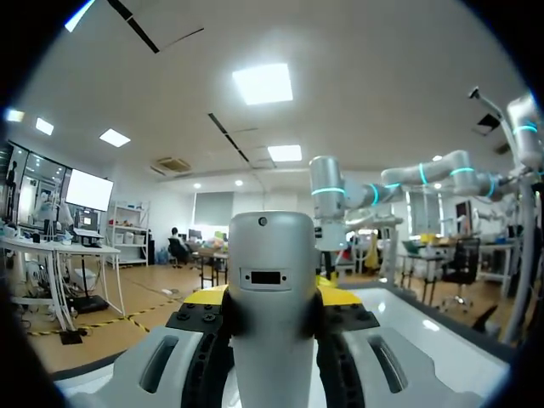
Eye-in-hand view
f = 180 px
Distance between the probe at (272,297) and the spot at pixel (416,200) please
544.7 cm

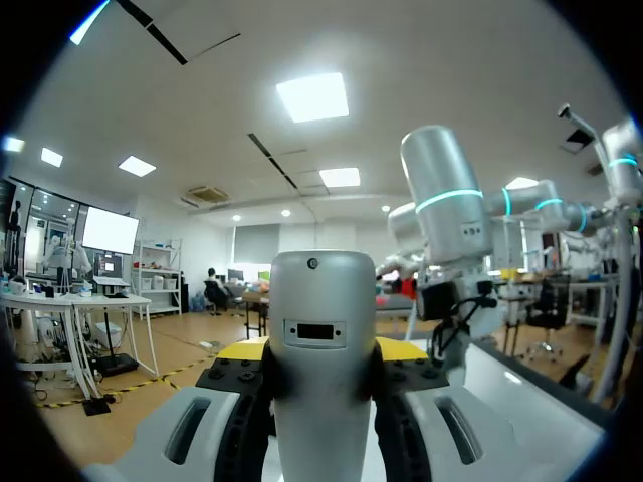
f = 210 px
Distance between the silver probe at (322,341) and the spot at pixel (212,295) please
533.7 cm

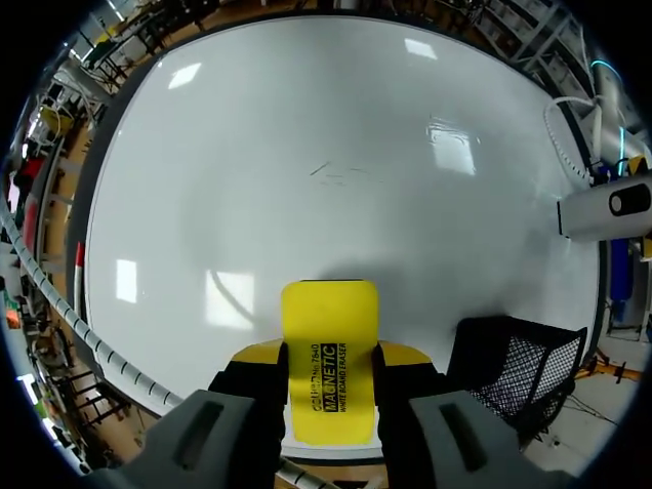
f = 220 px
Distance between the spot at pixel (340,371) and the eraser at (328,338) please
1.8 cm

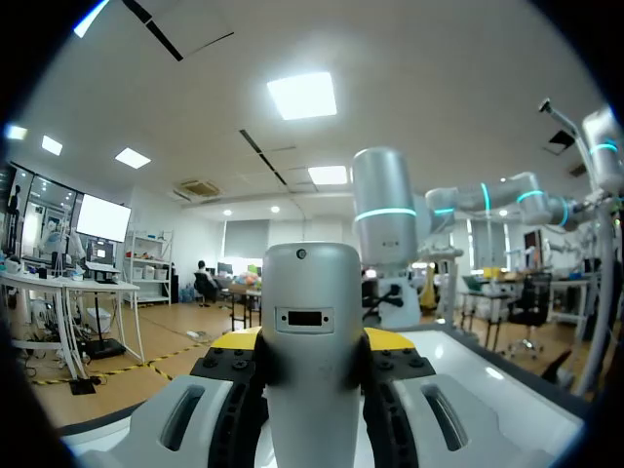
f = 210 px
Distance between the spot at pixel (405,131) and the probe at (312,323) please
271.8 cm

